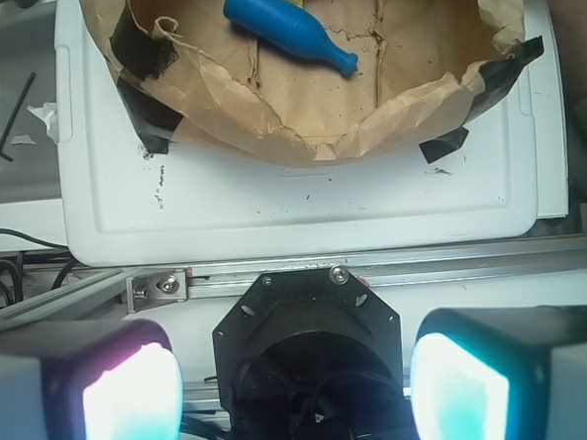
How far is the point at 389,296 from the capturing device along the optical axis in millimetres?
296

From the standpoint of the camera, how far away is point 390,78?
0.266 meters

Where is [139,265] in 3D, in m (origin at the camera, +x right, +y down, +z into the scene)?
(-0.140, 0.041, 0.290)

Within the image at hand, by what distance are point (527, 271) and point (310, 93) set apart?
0.258 metres

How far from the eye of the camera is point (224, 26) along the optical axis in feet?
0.875

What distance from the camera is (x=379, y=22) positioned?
0.264 meters

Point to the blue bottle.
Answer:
[288, 28]

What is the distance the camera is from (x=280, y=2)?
0.793ft

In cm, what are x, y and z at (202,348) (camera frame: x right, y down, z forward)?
(-8.4, 11.9, 29.6)

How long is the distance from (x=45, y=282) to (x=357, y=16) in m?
0.384

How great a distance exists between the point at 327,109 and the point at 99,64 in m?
0.211

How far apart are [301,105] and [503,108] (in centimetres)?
18.9

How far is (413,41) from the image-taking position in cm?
25.6

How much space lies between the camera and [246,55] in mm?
268

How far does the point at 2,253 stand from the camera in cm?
31.1
